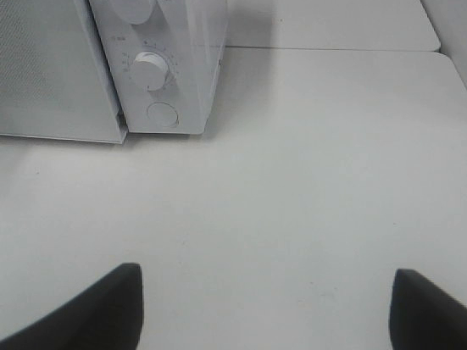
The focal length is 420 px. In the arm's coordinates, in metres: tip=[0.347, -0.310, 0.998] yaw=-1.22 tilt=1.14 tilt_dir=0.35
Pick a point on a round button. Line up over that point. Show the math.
Round button: at (161, 112)
Spot straight below the gripper: below the image
Error right in the image ≈ -0.116 m
Error up in the image ≈ 0.338 m
Image right, in the arm's axes = (cos(yaw), sin(yaw)) = (cos(-1.22), sin(-1.22)) = (0.344, -0.939)
Image up, in the arm's axes = (-sin(yaw), cos(yaw)) = (0.939, 0.344)
Move = error right × image right + error up × image up = -0.116 × (0.344, -0.939) + 0.338 × (0.939, 0.344) = (0.277, 0.225) m
Target = tip + move = (0.347, -0.310) + (0.277, 0.225) = (0.624, -0.085) m
Length of the move = √(0.277² + 0.225²) = 0.357 m
Lined up before moving (within 0.02 m)? 0.357 ≥ 0.02, so no
